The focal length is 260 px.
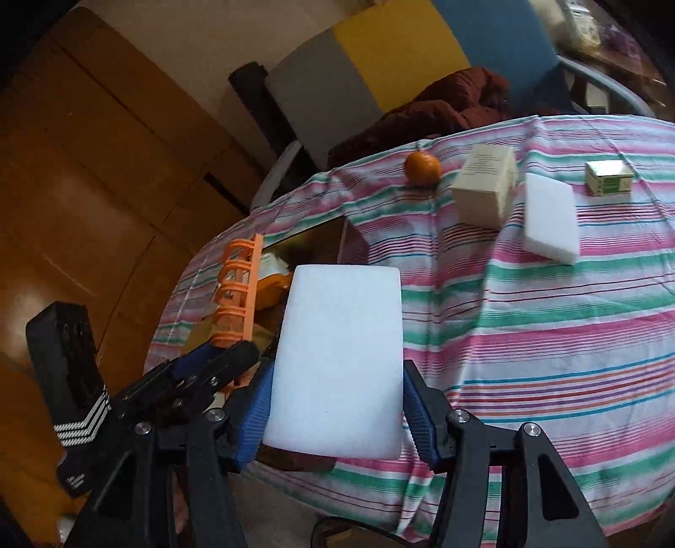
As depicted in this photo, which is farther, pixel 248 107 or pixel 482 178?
pixel 248 107

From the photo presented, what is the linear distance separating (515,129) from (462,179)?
23.1cm

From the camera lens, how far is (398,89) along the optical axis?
65.8 cm

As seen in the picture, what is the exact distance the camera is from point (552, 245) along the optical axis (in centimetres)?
16.2

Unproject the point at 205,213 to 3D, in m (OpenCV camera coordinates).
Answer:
(-0.624, -0.388, 1.077)

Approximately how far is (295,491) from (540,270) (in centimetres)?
31.5

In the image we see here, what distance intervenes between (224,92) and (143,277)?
1039mm

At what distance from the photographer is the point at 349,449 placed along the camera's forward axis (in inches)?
3.78

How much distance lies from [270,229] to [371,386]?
0.457 meters

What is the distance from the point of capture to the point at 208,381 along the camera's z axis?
13.6 cm

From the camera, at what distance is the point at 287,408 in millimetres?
106

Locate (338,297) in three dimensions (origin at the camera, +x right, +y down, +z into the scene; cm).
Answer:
(0.1, 0.1, 13.8)

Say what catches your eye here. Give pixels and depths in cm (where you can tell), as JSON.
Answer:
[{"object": "striped cloth", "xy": [549, 320], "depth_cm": 15.6}, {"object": "white foam block", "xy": [338, 358], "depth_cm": 11.7}, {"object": "cream box", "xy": [485, 189], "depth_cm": 19.5}, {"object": "small green box", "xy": [610, 177]}]

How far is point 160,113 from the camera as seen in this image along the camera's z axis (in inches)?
32.19

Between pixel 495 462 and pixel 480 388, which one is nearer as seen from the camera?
pixel 495 462

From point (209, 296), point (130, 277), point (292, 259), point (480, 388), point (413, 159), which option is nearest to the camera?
point (480, 388)

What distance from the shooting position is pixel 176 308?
663 millimetres

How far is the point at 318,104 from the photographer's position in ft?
2.607
